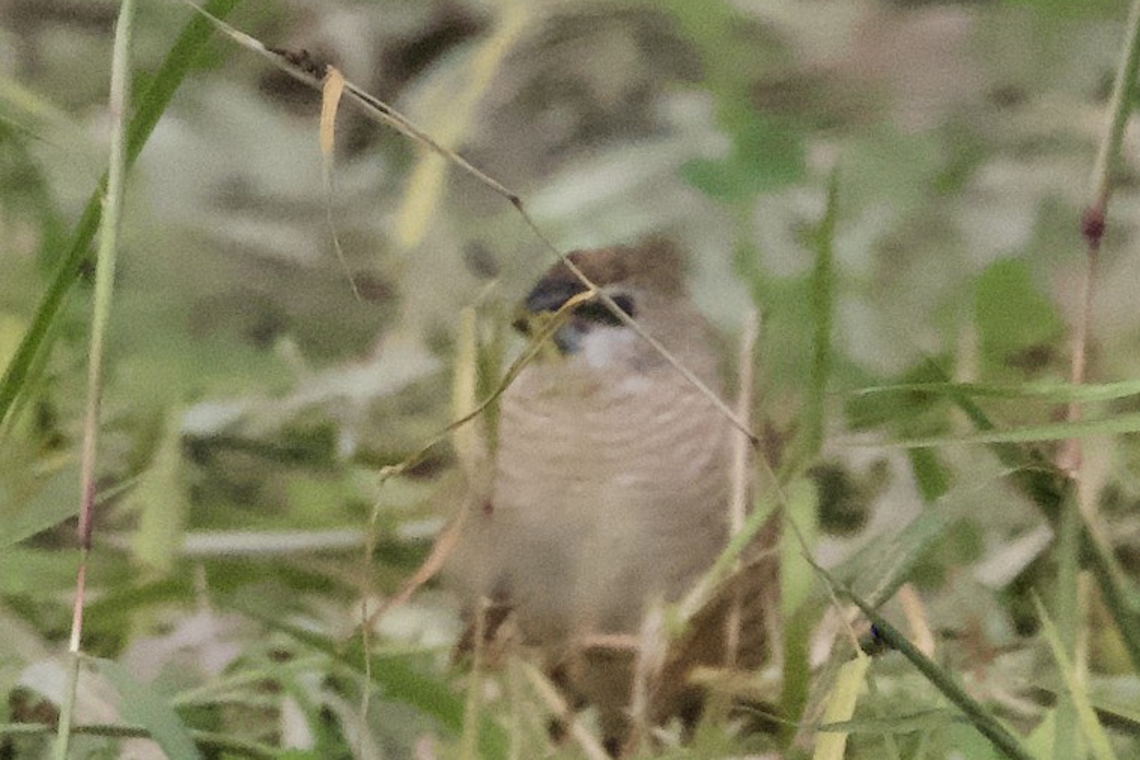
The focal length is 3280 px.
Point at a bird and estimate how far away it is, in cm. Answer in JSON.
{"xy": [612, 488], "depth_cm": 57.3}
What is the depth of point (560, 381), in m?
0.581
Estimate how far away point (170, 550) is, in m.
0.582
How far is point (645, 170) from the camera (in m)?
0.786
